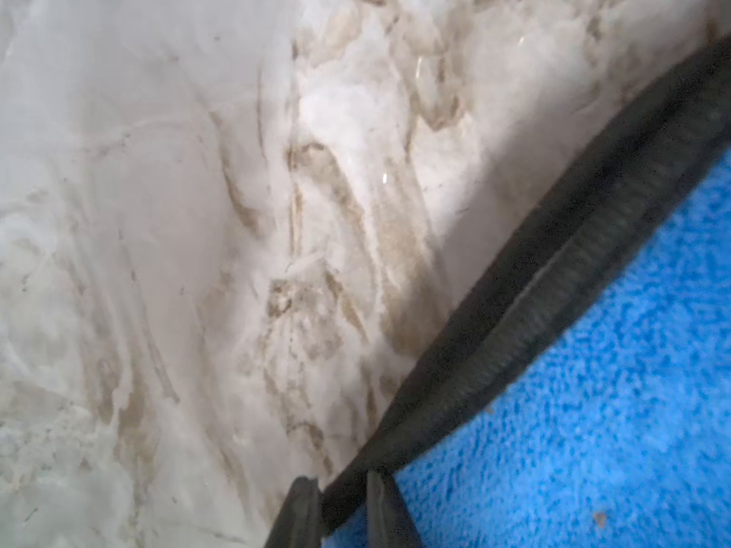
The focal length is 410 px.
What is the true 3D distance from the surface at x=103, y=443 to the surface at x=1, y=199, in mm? around 81 mm
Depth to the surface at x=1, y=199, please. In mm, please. around 120 mm
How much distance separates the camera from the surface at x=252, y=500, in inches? around 4.9 in
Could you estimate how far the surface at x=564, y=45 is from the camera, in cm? around 8.0 cm
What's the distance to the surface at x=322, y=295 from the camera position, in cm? around 10.4 cm
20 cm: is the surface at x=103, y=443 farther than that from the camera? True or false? false
